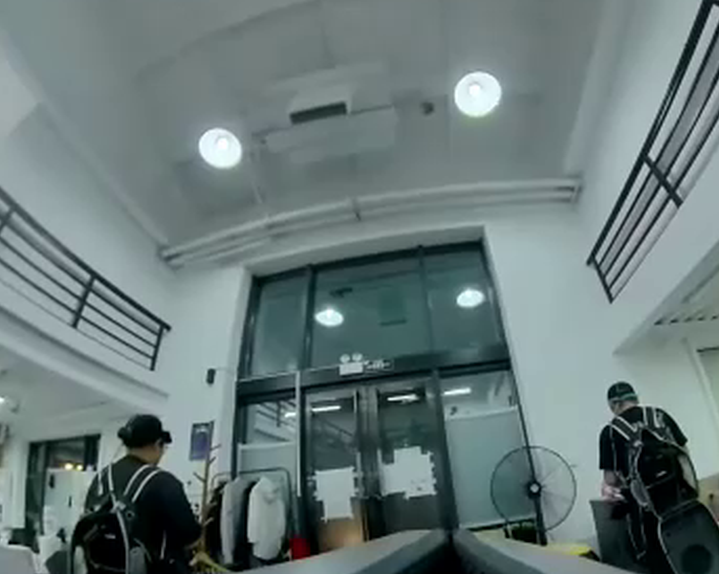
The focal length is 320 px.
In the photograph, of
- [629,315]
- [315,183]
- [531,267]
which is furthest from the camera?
[315,183]

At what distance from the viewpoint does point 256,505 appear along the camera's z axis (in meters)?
2.85

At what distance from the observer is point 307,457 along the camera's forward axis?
3.62 m

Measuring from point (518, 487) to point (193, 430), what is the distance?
4.13 metres

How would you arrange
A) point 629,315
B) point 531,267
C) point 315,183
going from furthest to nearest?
point 315,183
point 531,267
point 629,315

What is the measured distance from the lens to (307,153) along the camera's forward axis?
15.533ft

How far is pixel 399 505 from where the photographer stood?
2978 millimetres

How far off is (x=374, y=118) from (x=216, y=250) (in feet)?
10.23

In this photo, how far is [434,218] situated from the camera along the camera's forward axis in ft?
16.33

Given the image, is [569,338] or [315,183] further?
[315,183]

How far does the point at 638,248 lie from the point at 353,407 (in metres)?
3.87

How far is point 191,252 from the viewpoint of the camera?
18.078 ft

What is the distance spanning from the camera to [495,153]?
4.85 meters

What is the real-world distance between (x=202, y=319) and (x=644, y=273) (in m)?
5.86

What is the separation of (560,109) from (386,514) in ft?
18.90

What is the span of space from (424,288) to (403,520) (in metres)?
3.18

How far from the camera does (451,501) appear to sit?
2.83 m

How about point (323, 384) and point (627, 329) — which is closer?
point (627, 329)

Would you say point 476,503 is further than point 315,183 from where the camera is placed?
No

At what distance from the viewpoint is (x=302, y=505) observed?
320.7cm

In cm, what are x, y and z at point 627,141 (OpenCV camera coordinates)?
(284.3, -190.6, 283.7)

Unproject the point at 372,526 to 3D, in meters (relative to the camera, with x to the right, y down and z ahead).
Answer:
(-0.004, 2.618, 2.924)

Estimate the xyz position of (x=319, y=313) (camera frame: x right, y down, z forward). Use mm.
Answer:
(-604, 382, 4951)
